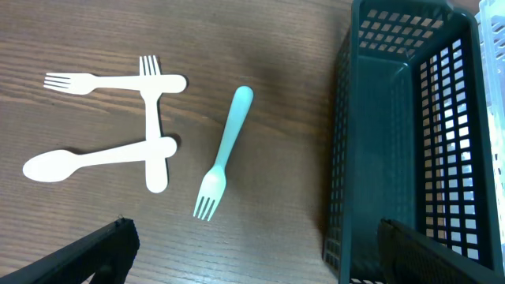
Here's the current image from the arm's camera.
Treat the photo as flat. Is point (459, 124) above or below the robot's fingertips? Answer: above
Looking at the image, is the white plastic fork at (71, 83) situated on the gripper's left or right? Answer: left
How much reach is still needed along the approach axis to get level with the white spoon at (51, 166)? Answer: 160 millimetres
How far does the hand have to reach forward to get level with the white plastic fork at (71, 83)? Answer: 229 millimetres
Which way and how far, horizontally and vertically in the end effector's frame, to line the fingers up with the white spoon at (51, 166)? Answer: 215 millimetres to the left, 69 millimetres down
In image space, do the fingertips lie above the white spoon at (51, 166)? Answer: no
